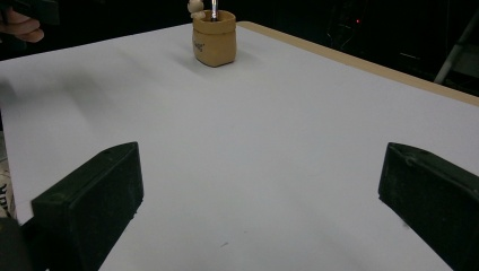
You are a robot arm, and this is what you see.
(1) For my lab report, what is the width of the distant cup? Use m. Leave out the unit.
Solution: 0.074
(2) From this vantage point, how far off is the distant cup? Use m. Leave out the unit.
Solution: 0.402
